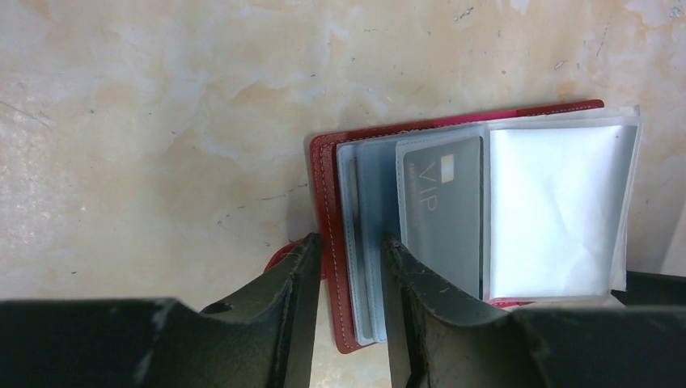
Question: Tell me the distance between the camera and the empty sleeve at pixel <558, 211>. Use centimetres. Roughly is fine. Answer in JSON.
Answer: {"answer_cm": 17}

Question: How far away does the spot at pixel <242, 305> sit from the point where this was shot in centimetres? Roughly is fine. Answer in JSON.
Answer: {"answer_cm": 7}

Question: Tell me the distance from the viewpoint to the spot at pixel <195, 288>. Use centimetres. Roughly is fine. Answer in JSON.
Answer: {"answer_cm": 14}

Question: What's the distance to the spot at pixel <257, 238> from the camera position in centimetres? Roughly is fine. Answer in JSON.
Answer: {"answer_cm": 15}

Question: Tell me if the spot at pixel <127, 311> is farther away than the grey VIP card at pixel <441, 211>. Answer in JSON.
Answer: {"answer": false}

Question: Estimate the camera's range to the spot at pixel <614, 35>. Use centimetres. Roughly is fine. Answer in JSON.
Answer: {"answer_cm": 18}

